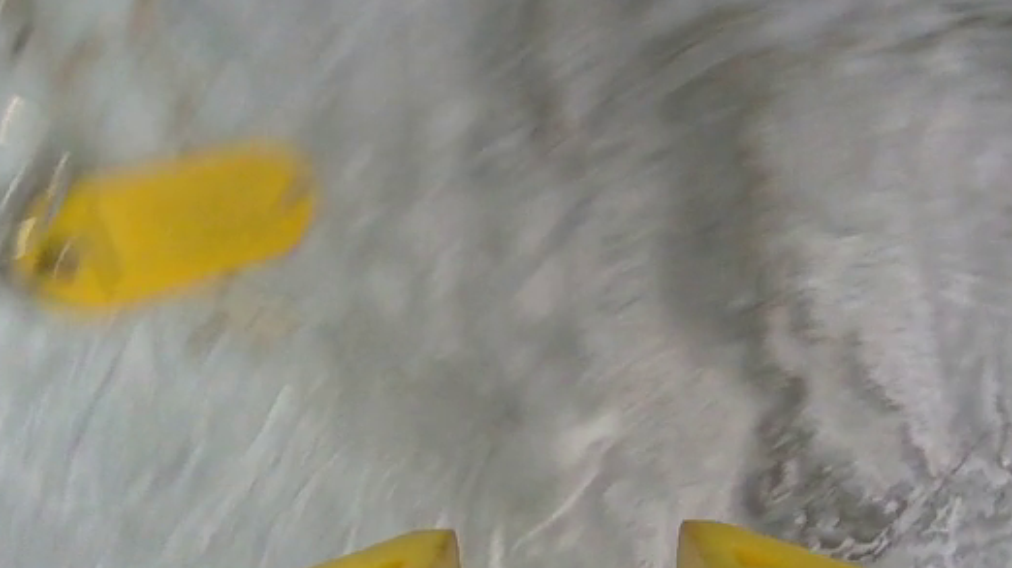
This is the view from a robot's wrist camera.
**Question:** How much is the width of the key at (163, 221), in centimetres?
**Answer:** 2.3 centimetres.

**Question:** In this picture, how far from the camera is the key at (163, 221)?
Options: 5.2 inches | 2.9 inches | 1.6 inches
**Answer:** 5.2 inches

